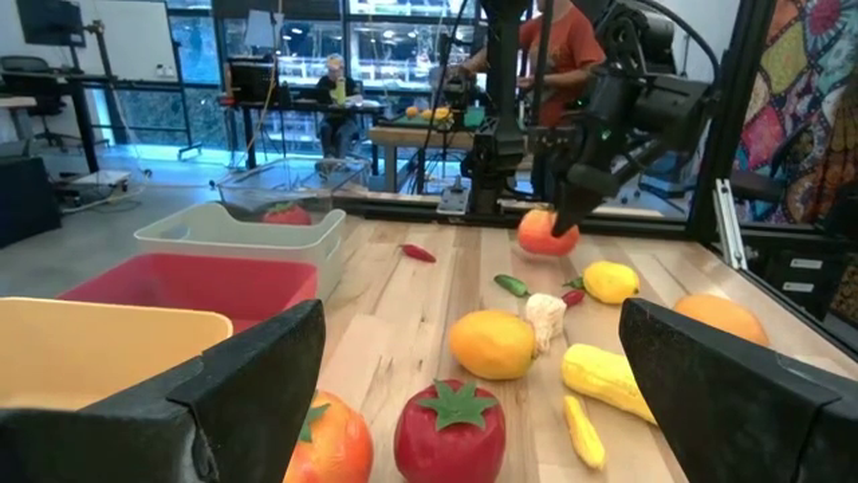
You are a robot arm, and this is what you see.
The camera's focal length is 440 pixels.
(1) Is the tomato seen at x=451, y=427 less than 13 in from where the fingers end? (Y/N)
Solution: Y
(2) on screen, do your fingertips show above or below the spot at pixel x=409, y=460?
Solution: above
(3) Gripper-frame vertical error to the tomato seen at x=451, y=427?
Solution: 4.7 in down
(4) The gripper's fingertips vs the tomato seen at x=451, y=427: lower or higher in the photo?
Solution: higher
